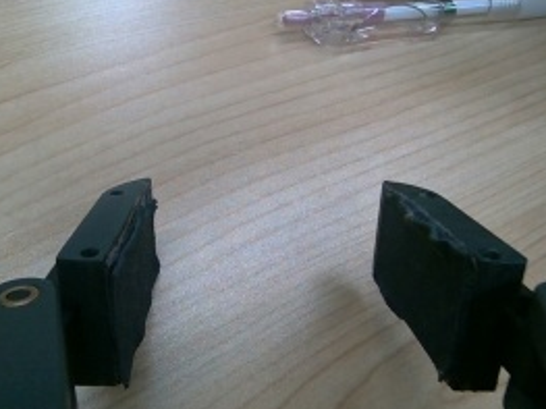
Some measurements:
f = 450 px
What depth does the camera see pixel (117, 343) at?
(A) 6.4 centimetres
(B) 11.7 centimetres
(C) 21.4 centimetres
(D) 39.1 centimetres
A
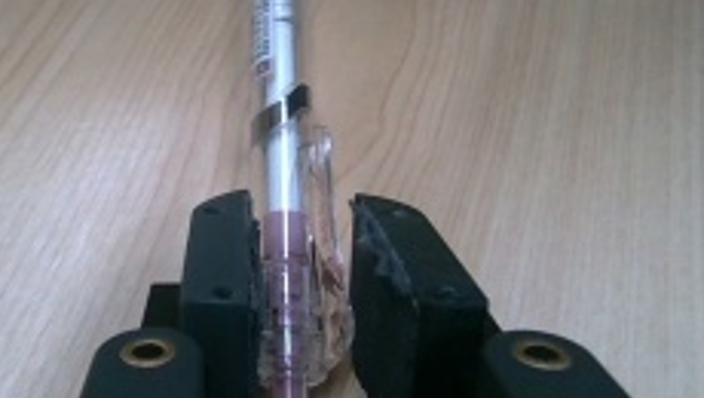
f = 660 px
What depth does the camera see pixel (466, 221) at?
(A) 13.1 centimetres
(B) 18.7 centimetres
A
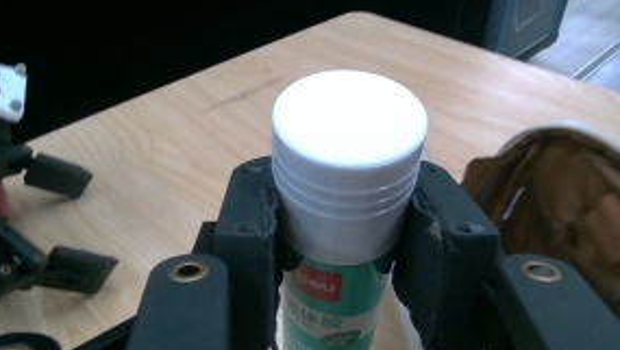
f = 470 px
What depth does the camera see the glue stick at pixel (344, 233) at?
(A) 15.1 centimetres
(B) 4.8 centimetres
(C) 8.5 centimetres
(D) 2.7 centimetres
C
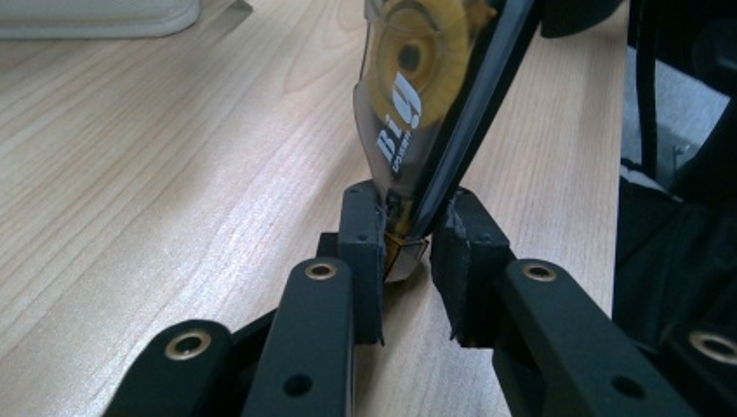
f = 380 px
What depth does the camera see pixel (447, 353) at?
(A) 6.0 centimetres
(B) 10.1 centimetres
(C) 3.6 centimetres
B
